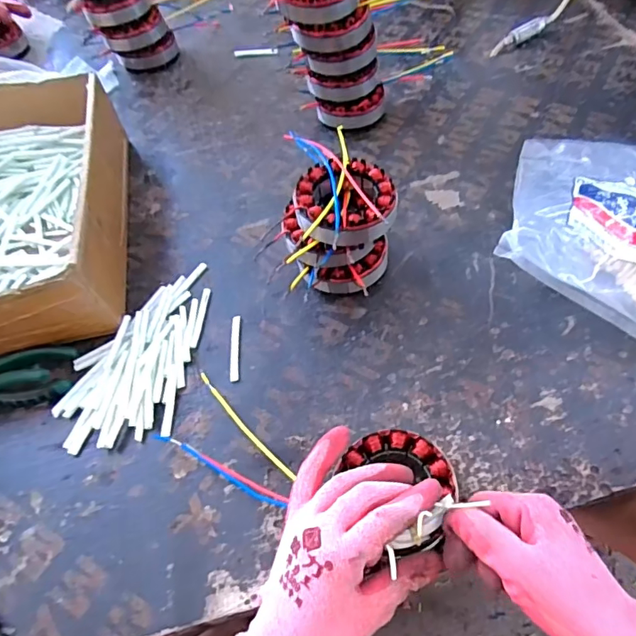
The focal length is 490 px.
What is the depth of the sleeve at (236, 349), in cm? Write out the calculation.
Endpoints: (236, 315), (234, 382)
True span ≈ 6.1 cm
Span in the image = √((236 - 234)² + (382 - 315)²) = 67 px
Depth = focal length × true span / span in the image = 490 × 6.1 / 67 = 44.6 cm
